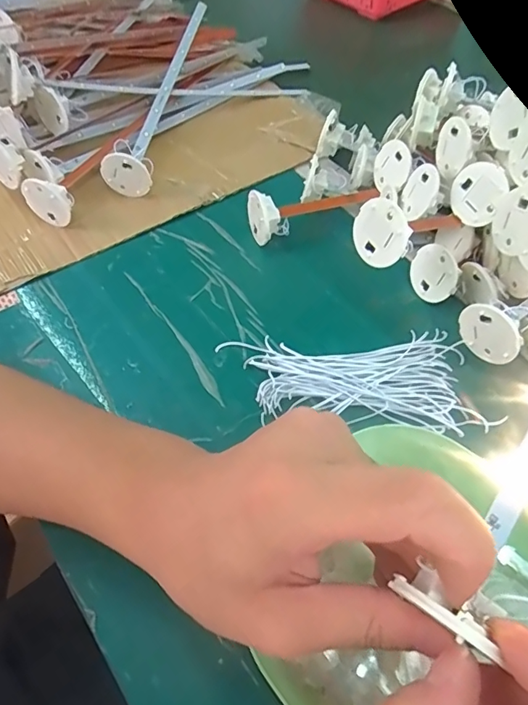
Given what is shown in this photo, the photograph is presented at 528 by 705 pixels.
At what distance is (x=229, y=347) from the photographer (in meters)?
0.318

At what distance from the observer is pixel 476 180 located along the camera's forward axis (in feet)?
1.043

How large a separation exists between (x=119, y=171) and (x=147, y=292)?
0.112 meters

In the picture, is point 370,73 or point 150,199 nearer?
point 150,199

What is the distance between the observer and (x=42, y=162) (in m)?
0.375

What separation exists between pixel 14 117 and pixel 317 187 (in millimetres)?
238

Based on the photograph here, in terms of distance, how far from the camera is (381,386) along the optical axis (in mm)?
296

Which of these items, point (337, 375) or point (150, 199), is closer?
point (337, 375)

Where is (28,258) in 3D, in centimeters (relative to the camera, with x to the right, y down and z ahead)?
(-16.9, -6.7, 35.0)

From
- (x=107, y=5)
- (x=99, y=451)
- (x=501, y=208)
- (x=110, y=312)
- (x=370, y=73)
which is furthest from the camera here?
(x=370, y=73)

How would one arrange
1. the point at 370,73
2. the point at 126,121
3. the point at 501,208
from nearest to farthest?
the point at 501,208 → the point at 126,121 → the point at 370,73

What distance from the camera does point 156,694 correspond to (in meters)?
0.211

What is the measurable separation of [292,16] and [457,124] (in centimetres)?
57.5

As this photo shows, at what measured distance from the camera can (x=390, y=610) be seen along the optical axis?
154 millimetres

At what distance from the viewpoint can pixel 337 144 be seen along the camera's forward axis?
0.412 metres

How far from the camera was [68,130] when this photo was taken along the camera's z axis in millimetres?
407

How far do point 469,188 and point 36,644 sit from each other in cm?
48.7

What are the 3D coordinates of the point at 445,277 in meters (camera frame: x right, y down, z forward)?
(0.121, -0.050, 0.328)

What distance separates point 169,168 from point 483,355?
0.298m

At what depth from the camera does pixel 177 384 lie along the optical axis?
0.991 ft

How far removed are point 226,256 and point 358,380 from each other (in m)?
0.144

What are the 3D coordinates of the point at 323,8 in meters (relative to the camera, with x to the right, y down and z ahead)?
(0.089, -0.513, 0.729)
